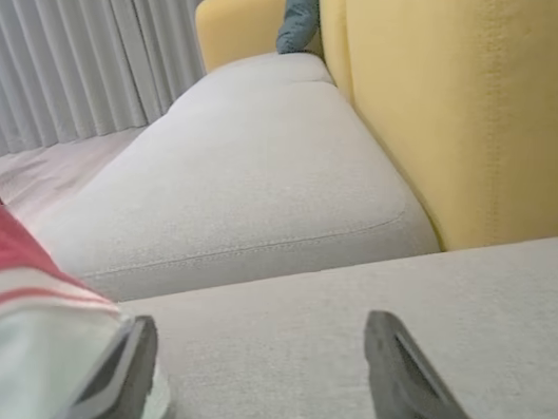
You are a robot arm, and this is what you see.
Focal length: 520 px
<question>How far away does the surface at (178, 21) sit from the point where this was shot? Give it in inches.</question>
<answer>143.2 inches</answer>
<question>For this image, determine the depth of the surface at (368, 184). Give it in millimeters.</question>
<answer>669 millimeters</answer>
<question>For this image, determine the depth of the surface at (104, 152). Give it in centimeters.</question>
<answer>323.2 centimeters</answer>
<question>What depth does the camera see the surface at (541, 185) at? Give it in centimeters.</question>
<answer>49.9 centimeters</answer>
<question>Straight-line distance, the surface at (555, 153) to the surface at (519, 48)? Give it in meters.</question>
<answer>0.098 meters</answer>
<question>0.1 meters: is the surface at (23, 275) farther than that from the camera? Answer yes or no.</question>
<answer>yes</answer>
